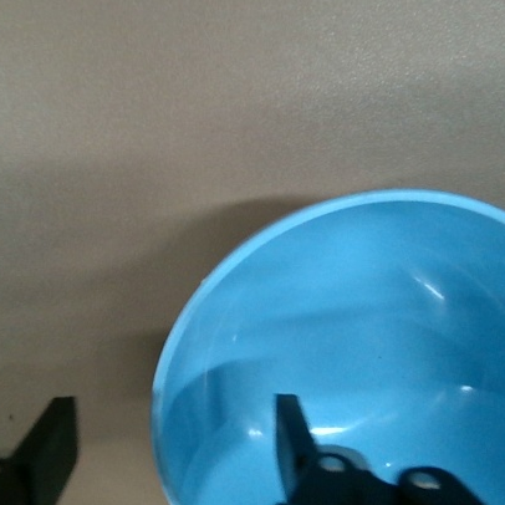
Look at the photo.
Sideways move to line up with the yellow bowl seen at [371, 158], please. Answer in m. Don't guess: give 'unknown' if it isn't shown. unknown
